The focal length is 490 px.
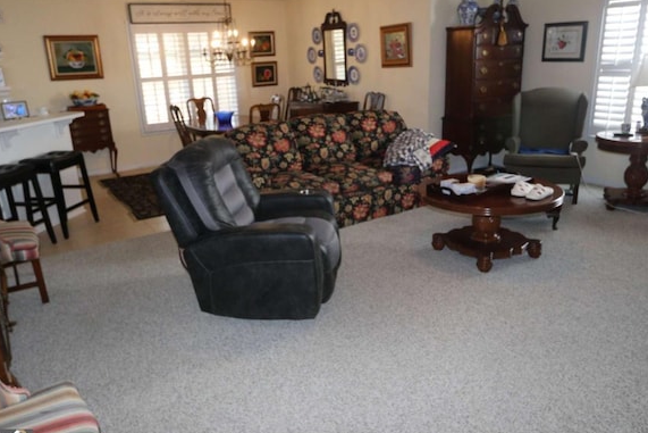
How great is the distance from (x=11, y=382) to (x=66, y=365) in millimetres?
533

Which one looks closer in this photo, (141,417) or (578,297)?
(141,417)

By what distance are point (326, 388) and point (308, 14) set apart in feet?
22.5

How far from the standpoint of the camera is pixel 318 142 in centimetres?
473

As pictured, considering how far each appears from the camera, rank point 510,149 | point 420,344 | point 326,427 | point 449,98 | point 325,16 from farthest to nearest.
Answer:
1. point 325,16
2. point 449,98
3. point 510,149
4. point 420,344
5. point 326,427

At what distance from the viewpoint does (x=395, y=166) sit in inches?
182

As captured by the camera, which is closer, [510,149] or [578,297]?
[578,297]

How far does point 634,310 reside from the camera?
2925 mm

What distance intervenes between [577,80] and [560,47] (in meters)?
0.44

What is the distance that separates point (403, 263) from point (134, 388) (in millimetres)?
2064

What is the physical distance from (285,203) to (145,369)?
4.61 feet

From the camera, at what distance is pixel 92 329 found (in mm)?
2997

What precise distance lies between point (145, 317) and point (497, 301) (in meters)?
2.21

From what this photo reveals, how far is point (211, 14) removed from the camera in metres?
7.77

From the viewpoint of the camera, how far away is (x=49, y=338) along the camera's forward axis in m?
2.91

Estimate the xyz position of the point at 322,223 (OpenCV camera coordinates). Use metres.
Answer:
(-0.01, 0.04, 3.14)

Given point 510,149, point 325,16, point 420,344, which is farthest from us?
point 325,16

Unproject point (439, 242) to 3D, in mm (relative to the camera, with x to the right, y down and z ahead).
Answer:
(914, 205, 3888)

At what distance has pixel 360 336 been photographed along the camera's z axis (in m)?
2.78

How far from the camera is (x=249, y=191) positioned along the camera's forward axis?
3406mm

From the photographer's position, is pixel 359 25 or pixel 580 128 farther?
pixel 359 25

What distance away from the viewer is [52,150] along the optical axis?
16.8 feet

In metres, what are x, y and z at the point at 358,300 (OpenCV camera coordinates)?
(0.22, 0.54, 3.18)
